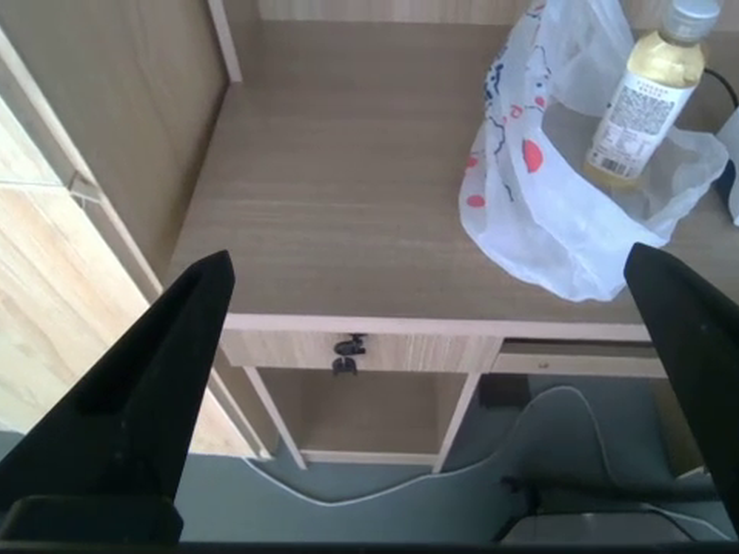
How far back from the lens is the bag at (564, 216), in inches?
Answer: Its depth is about 16.2 in.
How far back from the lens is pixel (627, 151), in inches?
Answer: Its depth is about 19.6 in.
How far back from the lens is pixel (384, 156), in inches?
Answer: Its depth is about 22.0 in.
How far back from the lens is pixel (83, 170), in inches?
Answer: Its depth is about 15.2 in.
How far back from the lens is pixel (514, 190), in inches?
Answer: Its depth is about 17.8 in.
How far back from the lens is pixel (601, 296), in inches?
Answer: Its depth is about 16.8 in.
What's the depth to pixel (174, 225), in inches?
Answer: Roughly 20.8 in.
